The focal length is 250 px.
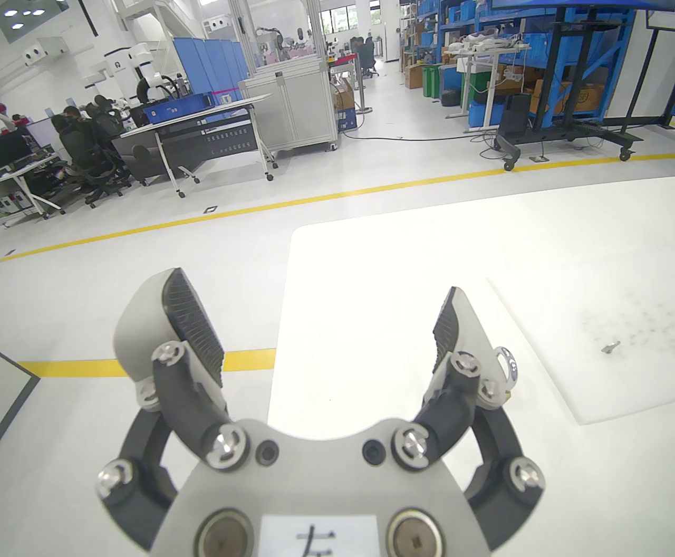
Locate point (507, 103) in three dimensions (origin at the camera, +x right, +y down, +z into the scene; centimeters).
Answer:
(144.2, -140.1, 191.3)

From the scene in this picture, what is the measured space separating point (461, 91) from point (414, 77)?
196.6cm

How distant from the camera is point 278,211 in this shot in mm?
2070

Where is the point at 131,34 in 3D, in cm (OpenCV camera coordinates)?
(-395.0, -489.0, 451.5)

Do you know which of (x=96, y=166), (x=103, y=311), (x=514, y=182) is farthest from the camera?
(x=96, y=166)

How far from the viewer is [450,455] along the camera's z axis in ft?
0.731

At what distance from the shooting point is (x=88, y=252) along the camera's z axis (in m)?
2.169

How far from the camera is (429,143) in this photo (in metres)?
2.563

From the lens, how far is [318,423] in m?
0.265

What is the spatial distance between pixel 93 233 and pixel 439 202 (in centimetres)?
328.0

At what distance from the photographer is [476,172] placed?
199.9 cm

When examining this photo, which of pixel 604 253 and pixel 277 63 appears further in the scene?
pixel 277 63

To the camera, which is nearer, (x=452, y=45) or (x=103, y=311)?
(x=103, y=311)

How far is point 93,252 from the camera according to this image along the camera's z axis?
7.110 feet

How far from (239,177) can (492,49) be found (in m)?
2.811

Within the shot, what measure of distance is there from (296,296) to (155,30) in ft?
24.767

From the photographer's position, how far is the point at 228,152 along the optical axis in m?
2.626
